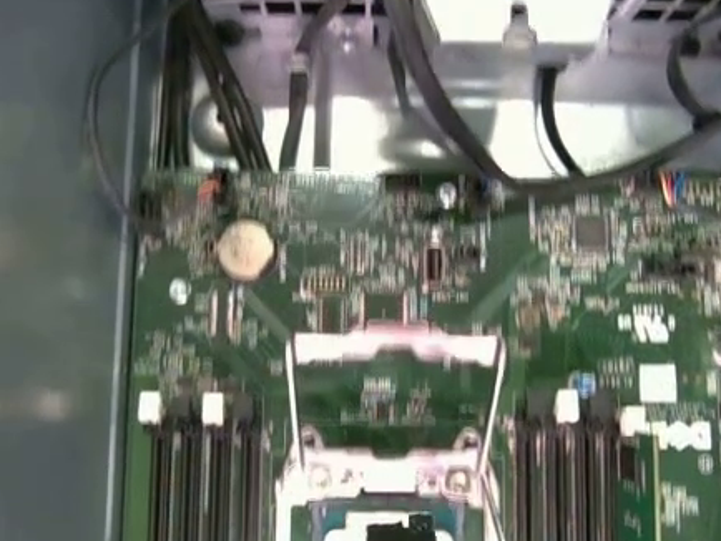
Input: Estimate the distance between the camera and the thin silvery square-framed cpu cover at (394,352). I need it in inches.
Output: 9.1
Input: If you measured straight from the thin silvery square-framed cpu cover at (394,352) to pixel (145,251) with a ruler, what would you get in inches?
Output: 3.8
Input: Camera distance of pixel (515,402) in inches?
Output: 8.9
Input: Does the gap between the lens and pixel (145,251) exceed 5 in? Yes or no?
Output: Yes
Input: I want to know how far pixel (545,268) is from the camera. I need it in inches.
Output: 9.2
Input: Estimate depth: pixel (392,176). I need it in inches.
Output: 9.4
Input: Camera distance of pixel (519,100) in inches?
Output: 10.1
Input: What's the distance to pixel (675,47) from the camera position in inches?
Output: 9.2
